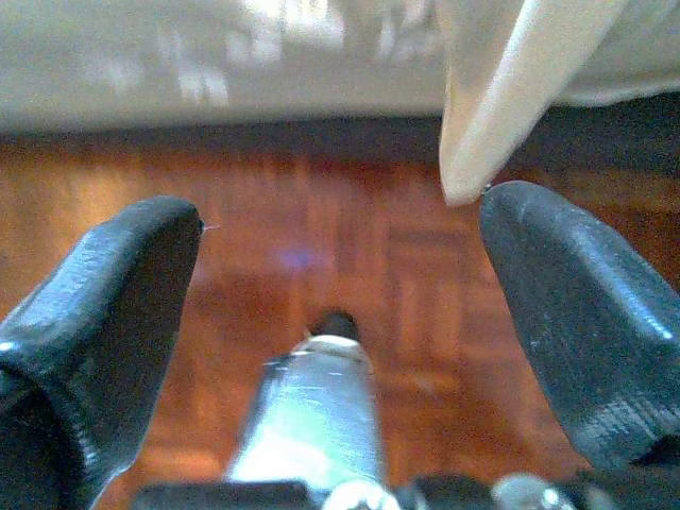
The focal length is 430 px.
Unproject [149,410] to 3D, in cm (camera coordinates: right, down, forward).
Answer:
(-3.3, 2.8, 7.5)

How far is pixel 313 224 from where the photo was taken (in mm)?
660

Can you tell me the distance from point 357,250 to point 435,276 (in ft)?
0.42

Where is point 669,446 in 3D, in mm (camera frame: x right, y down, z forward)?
(43, 25, 55)

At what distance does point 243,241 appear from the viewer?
2.178 ft

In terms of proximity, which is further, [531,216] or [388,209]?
[388,209]

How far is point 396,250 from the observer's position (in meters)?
0.66

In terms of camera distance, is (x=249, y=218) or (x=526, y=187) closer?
(x=526, y=187)

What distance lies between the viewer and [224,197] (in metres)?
0.65

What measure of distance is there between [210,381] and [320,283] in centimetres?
23.3

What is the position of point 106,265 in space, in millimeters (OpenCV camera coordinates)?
(-35, 2, 64)

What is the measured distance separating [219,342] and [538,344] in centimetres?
64.2

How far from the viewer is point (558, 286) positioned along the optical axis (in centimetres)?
7.1

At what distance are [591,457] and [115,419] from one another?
74mm

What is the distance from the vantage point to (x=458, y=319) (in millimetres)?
668

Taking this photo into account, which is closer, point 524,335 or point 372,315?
point 524,335

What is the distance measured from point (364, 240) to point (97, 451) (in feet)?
1.99

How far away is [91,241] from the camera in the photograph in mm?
67

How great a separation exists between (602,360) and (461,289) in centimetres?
62.3

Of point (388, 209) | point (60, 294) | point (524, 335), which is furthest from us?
point (388, 209)

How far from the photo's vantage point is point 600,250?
0.07m

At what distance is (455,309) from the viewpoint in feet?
2.19

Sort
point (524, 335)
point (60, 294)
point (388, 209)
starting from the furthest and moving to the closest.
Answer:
point (388, 209) > point (524, 335) > point (60, 294)
